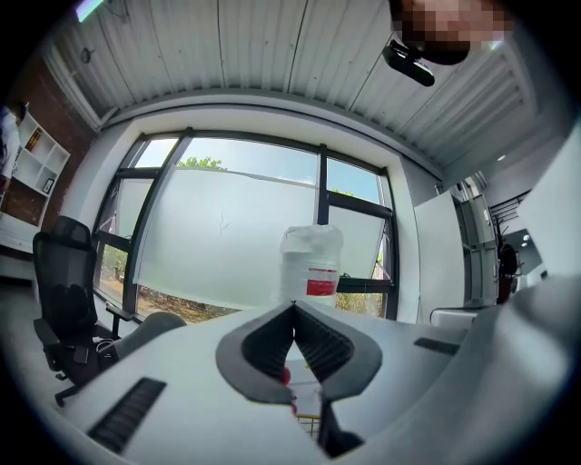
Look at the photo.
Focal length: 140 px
depth of the point at (x=349, y=182) (feet): 4.9
the point at (x=404, y=162) z-depth (feet): 4.3
distance from camera to the point at (x=236, y=276) (feet): 3.5
the point at (x=167, y=198) range from camera (feet): 3.6
3D dist the point at (x=242, y=188) to the point at (x=193, y=142) (feet): 3.3
line length the point at (x=167, y=198) to the point at (x=236, y=276) (feet): 3.5
the point at (x=242, y=188) distance from lens (feet): 4.1
